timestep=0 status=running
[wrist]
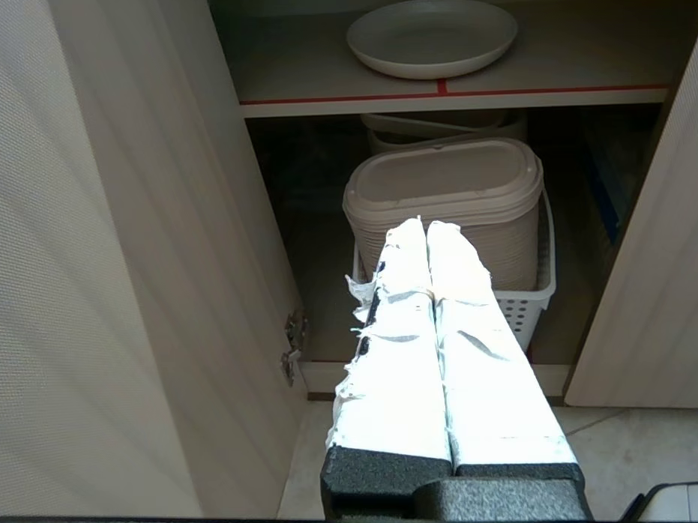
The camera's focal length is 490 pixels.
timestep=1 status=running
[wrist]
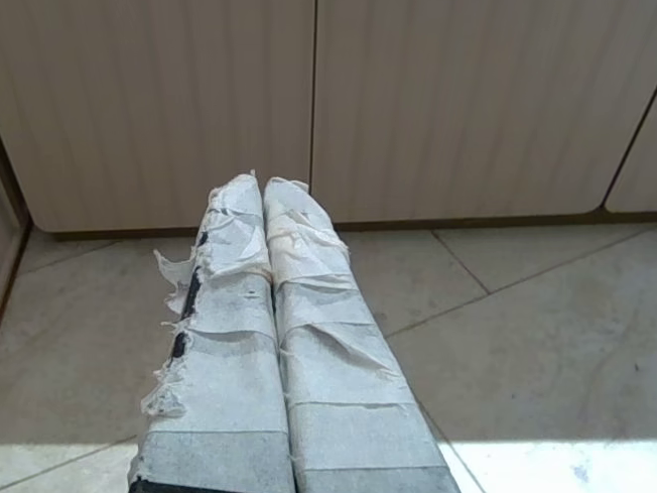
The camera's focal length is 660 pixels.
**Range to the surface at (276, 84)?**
806 mm.

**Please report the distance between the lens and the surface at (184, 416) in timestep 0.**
438 mm.

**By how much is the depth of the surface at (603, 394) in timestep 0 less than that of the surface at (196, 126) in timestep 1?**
169 mm.

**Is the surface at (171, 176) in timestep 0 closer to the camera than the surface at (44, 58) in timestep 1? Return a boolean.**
True

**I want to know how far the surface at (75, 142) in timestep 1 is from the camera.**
839 mm.

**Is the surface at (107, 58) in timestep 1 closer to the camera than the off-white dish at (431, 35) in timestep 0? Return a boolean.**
False

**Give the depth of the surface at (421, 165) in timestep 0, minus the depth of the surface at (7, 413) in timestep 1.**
-189 mm.

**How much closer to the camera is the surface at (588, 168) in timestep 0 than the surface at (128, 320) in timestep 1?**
162 mm.

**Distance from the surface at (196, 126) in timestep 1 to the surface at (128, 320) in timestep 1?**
293 mm.

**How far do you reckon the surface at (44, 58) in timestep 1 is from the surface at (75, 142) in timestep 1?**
129 mm.

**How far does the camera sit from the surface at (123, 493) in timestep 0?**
365 mm.

